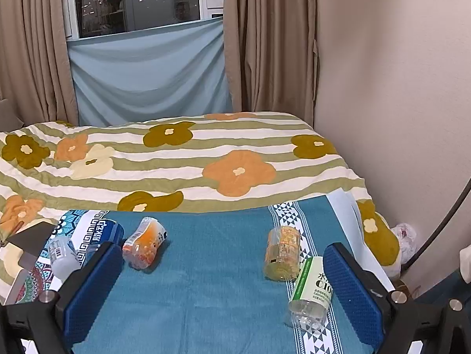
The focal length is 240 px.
To grasp the orange-filled bottle at (140, 249), what opening width is needed? 5.3 cm.
Please compute the straight-line distance between the orange-filled bottle at (140, 249) and the teal cloth at (190, 334). 16.4 cm.
Could you estimate how far the teal cloth at (190, 334) is from the camera? 30.4 cm.
